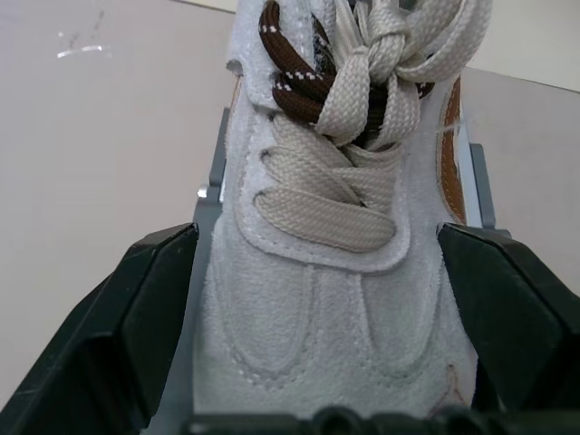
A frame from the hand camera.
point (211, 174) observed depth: 11 cm
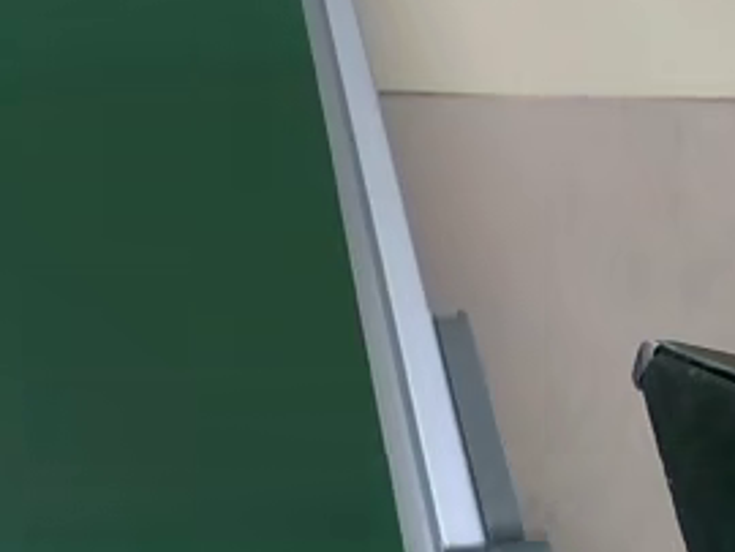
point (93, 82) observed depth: 20 cm
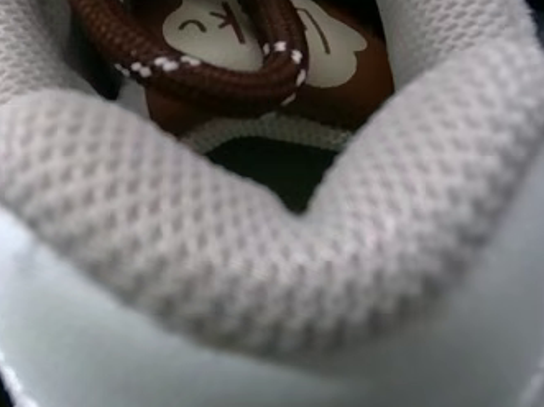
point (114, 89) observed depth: 7 cm
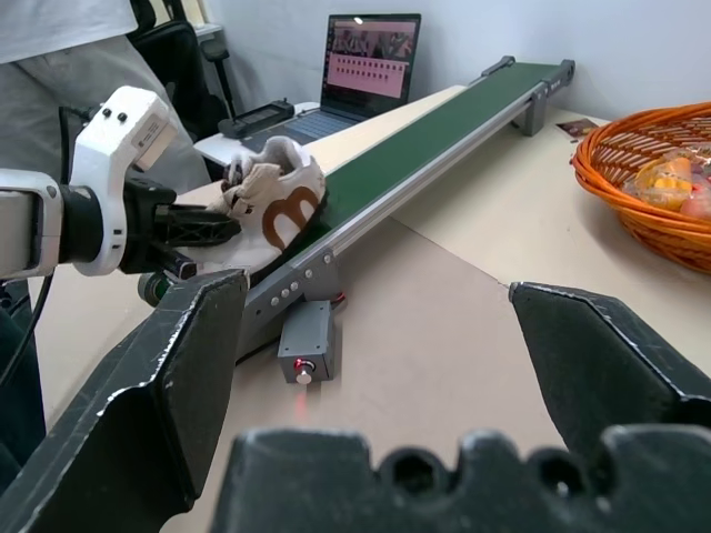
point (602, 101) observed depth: 64 cm
